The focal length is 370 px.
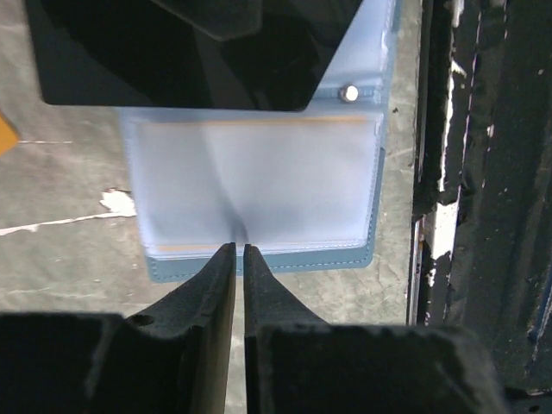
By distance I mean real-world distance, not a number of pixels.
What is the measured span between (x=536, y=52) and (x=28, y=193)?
0.692 ft

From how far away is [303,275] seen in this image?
183 millimetres

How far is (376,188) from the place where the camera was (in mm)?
161

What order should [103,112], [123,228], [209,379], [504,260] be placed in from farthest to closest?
[504,260] → [123,228] → [103,112] → [209,379]

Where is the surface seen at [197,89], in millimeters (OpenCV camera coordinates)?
(-23, -34, 107)

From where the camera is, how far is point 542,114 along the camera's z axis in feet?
0.517

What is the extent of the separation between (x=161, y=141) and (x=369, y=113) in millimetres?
80

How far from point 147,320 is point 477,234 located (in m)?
0.163

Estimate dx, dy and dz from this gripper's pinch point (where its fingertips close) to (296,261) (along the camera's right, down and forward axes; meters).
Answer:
(0.024, 0.007, 0.026)

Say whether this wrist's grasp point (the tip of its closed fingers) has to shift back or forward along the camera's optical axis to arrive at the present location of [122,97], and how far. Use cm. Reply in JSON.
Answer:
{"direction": "back", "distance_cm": 4.7}

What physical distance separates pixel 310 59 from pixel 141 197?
0.285 feet

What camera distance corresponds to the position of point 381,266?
0.186m

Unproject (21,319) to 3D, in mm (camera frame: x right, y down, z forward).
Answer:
(-23, 10, 33)

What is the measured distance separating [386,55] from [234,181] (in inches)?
2.94

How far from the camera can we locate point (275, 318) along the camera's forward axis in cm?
7.8

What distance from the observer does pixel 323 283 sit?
18.7 cm

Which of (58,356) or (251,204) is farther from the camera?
(251,204)

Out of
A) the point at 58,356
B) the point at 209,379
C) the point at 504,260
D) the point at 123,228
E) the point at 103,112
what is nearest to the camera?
the point at 58,356

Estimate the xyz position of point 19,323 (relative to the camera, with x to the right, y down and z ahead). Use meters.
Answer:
(-0.023, 0.011, 0.032)

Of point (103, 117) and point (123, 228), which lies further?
point (123, 228)

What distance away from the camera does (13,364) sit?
30 mm

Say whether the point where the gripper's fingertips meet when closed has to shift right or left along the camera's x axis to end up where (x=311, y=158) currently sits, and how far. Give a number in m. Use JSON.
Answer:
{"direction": "right", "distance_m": 0.029}

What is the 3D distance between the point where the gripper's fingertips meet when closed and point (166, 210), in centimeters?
3.7

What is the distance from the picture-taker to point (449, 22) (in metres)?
0.139

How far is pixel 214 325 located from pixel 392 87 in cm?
11.4

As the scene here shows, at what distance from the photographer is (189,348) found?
0.176 ft

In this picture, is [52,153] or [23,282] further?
[23,282]
